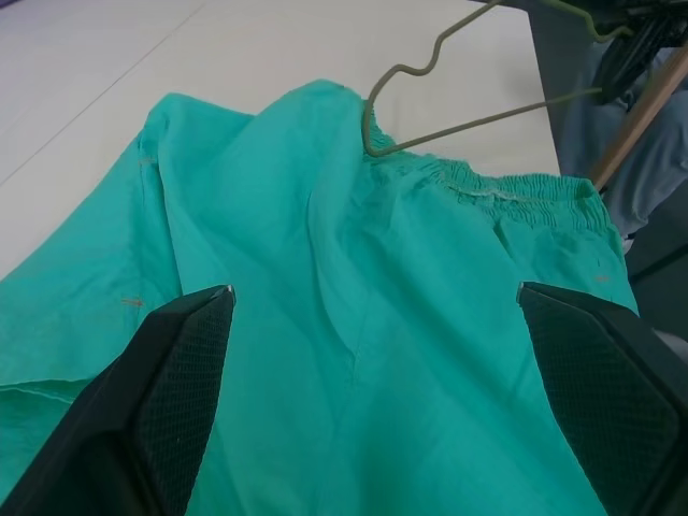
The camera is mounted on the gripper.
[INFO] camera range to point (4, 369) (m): 0.152
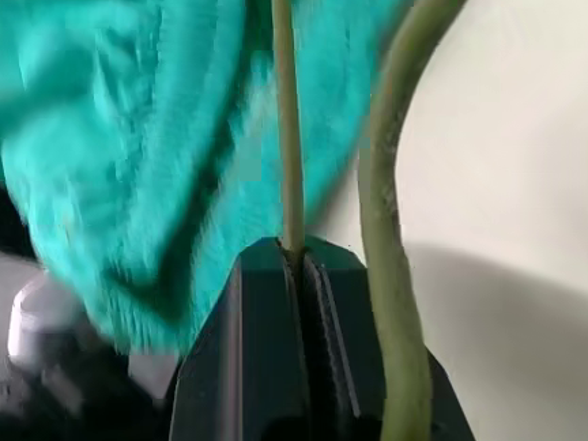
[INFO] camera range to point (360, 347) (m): 0.063
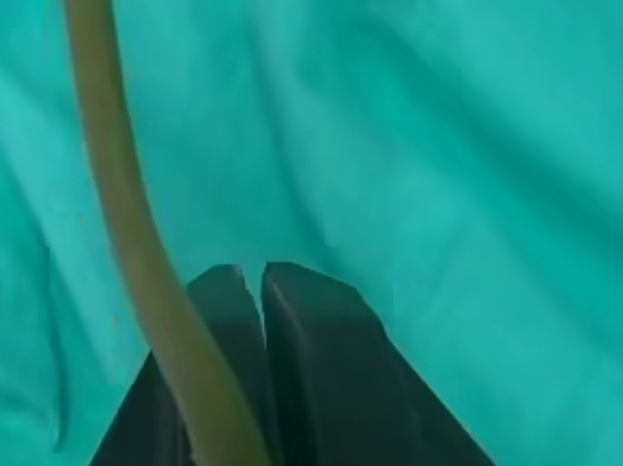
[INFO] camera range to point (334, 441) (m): 0.065
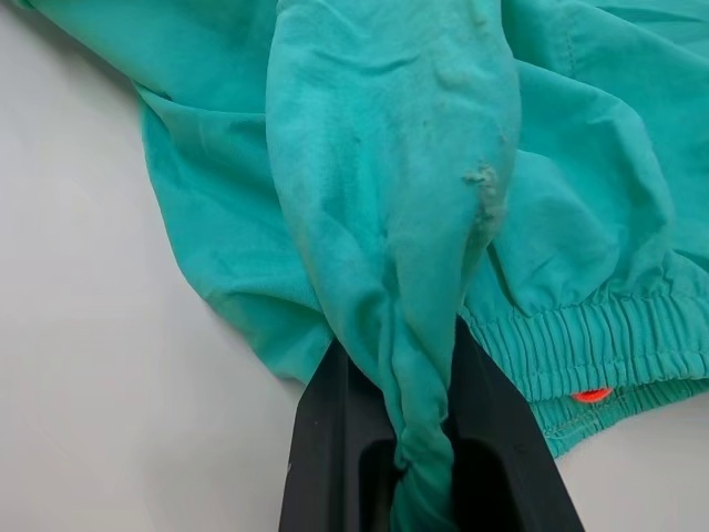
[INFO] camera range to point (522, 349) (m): 0.100
